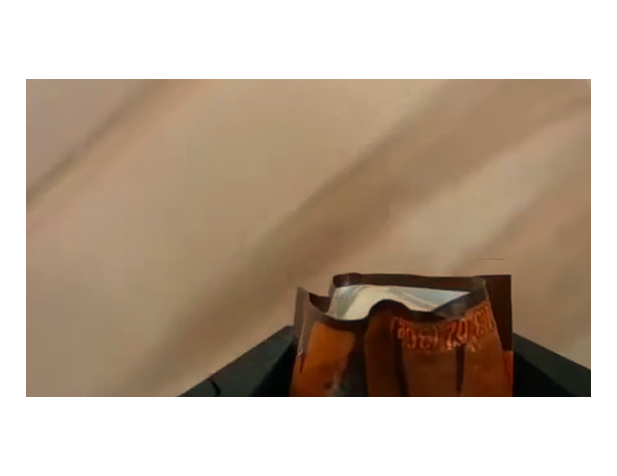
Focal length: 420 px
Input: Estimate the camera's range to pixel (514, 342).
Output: About 8.7 cm.
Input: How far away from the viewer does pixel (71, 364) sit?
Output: About 13.7 cm.
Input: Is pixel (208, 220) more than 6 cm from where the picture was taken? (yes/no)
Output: Yes.
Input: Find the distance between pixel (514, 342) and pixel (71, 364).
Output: About 13.2 cm.
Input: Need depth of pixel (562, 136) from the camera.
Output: About 11.8 cm.
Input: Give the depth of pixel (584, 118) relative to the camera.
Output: About 11.7 cm.
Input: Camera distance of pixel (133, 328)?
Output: About 13.4 cm.
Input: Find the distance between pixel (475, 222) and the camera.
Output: About 12.2 cm.
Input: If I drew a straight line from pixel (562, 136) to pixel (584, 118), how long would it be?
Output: About 0.8 cm.
